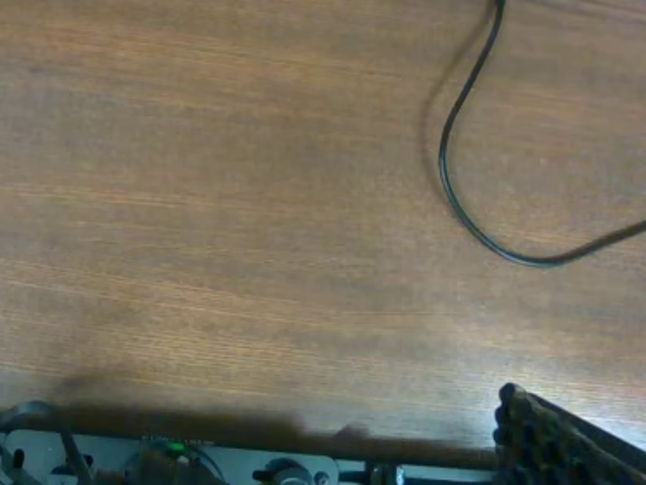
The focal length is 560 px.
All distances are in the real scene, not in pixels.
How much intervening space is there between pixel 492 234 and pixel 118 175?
25.9cm

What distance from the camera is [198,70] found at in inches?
14.65

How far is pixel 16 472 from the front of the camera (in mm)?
307

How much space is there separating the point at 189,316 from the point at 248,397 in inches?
2.57

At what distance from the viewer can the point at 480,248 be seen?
0.409 m

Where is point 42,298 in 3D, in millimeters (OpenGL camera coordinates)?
(-180, -37, -339)

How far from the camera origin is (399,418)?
388 millimetres

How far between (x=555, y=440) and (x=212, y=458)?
11.12 inches

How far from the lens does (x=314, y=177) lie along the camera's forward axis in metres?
0.386

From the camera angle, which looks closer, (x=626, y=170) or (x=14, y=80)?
(x=14, y=80)

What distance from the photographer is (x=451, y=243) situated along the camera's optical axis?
0.404 m

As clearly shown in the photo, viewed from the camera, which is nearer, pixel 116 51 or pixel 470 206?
pixel 116 51

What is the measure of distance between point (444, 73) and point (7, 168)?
0.307 m

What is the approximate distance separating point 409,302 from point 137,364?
18.5 centimetres

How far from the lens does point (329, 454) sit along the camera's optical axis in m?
0.376

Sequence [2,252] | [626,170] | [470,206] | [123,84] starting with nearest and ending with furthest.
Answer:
[2,252] < [123,84] < [470,206] < [626,170]

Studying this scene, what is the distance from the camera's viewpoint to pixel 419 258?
1.308 ft

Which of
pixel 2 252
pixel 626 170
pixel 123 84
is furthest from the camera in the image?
pixel 626 170

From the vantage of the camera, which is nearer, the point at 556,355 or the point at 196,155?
the point at 196,155

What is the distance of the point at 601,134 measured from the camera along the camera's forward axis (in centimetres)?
43.6

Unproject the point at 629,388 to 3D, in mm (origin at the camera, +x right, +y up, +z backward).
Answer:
(209, -101, -427)

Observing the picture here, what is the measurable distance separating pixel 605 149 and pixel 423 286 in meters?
0.170

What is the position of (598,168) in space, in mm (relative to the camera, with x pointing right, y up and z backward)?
(194, 53, -434)
